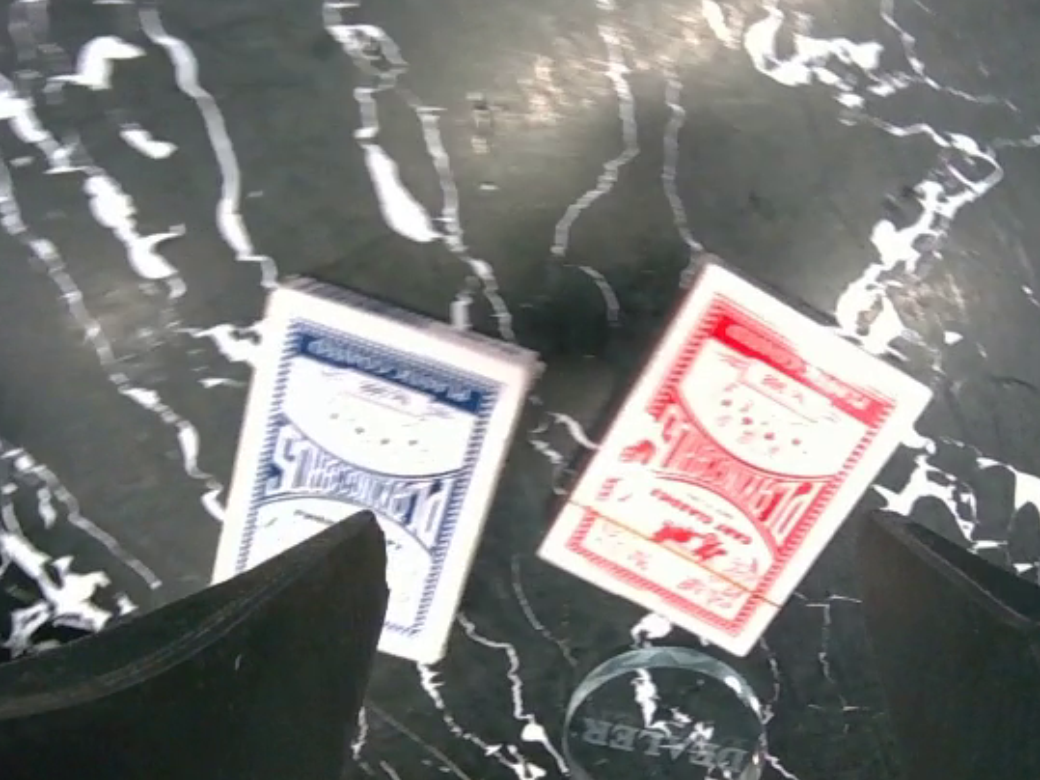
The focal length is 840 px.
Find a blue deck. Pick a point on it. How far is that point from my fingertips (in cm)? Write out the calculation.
Where the fingertips would meet: at (623, 529), depth ≈ 14.9 cm
Blue deck: at (363, 460), depth ≈ 21.7 cm
Forward = object depth - fingertip depth = 21.7 - 14.9 = 6.8 cm
Right of the fingertips ≈ -6.8 cm
Down from the fingertips ≈ -0.9 cm
Straight-line distance = √(forward² + right² + down²) = √(6.8² + (-6.8)² + (-0.9)²) = 9.7 cm
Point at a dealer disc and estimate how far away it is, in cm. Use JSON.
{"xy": [662, 732], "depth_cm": 25.9}
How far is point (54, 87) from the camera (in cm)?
20.5
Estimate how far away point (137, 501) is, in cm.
24.2
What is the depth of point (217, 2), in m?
0.20
